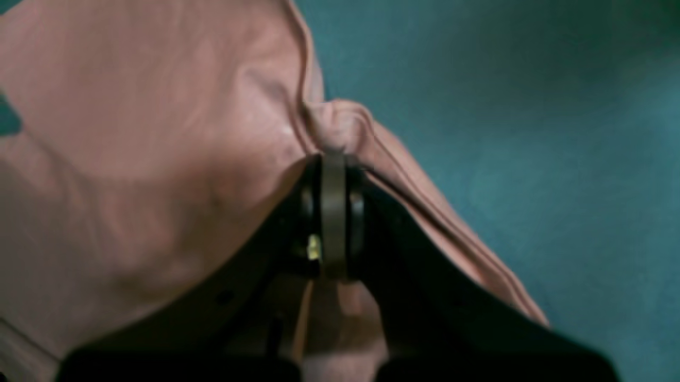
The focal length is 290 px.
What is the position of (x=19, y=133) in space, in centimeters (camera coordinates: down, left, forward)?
(-3.1, 17.2, 15.3)

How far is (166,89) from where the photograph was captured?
119 mm

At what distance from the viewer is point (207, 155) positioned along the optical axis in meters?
0.125

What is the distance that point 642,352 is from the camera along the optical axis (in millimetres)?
89

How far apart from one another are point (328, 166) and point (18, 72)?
169 mm

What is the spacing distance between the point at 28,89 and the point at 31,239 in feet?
0.308

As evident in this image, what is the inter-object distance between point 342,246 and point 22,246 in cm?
22.3

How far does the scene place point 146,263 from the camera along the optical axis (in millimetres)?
154

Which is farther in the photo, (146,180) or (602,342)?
(146,180)

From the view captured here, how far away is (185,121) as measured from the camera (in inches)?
4.77

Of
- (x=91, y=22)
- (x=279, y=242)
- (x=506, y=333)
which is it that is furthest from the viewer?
(x=91, y=22)

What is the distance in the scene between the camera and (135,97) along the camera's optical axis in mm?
124

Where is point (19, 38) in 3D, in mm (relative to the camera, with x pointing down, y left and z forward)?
(-73, 153, 135)

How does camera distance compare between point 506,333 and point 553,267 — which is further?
point 553,267

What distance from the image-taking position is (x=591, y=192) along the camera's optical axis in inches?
3.28

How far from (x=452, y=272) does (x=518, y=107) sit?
5.4cm

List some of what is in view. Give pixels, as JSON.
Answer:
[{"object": "T-shirt", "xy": [340, 124]}]

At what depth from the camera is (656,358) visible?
0.088 meters
